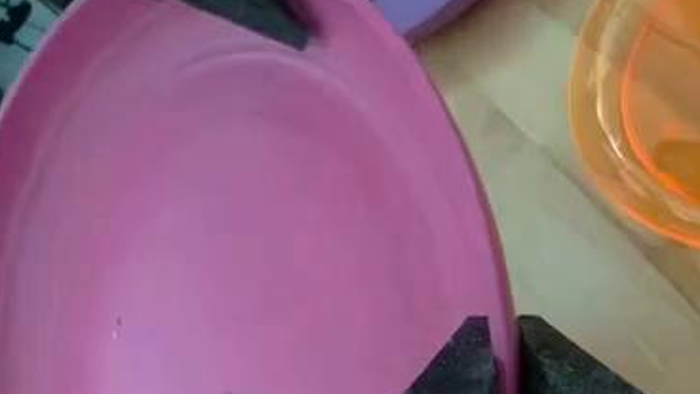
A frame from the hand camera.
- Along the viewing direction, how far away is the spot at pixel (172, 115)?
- roughly 182 millimetres
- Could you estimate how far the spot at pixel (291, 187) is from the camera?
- roughly 156 millimetres
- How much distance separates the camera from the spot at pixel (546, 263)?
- roughly 241 millimetres
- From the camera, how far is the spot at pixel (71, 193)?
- roughly 201 millimetres
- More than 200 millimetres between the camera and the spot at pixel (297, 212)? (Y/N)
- N
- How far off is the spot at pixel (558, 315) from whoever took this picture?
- roughly 228 millimetres
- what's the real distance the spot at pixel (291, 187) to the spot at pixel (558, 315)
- roughly 128 millimetres
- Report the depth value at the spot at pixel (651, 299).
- roughly 203 millimetres
